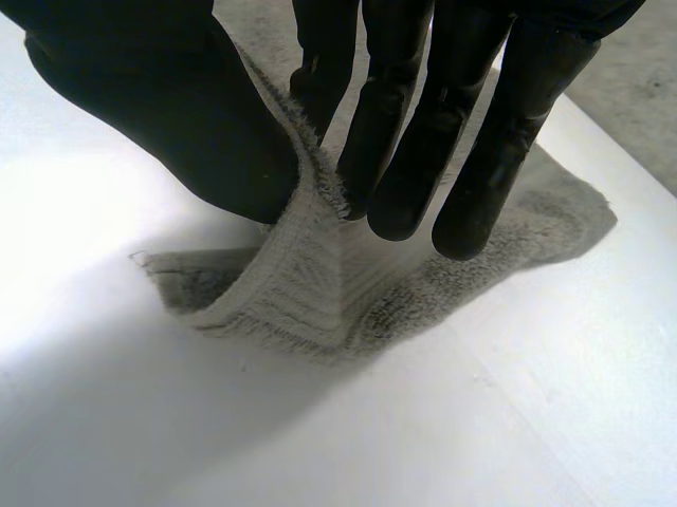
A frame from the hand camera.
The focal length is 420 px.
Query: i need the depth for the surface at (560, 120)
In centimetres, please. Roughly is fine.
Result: 52 cm.
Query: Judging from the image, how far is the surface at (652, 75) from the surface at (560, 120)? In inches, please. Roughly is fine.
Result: 6 in.
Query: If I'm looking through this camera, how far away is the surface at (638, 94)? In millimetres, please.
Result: 555 mm.
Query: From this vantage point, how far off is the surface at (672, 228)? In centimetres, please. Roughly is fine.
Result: 47 cm.
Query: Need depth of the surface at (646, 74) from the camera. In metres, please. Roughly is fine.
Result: 0.54 m.
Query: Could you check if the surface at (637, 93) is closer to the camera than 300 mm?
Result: No.
